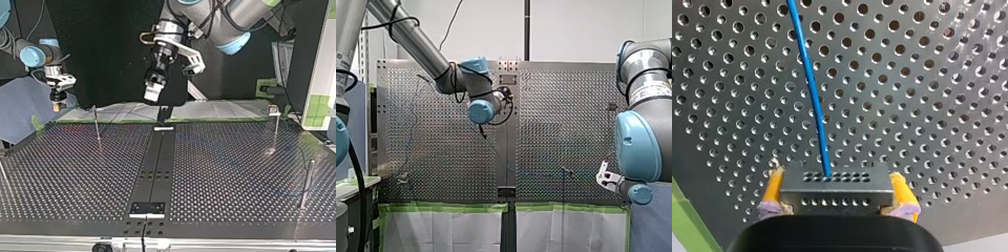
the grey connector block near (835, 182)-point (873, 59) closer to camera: the grey connector block near (835, 182)
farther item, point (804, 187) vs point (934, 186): point (934, 186)
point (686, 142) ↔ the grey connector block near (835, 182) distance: 24.0 centimeters
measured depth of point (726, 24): 26.0 centimeters
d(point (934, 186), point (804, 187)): 24.2 centimeters
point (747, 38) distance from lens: 26.5 centimeters
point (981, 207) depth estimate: 34.1 centimeters
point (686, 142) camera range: 31.0 centimeters
